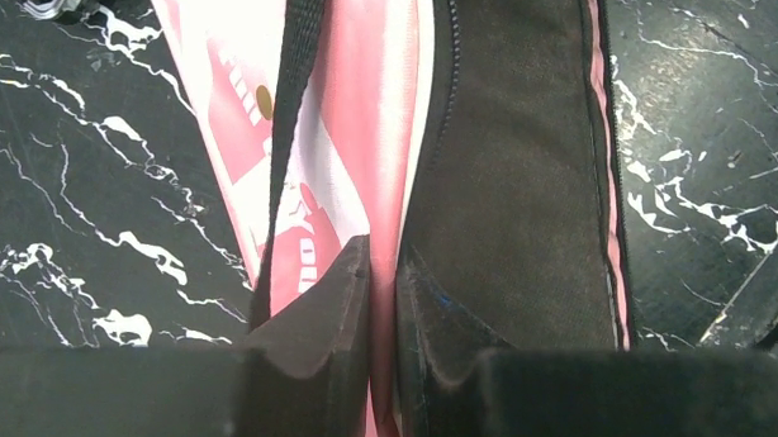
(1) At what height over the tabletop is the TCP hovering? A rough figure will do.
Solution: 18 centimeters
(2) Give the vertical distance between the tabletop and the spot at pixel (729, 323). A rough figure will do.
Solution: 0 centimeters
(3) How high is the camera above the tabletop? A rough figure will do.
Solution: 33 centimeters
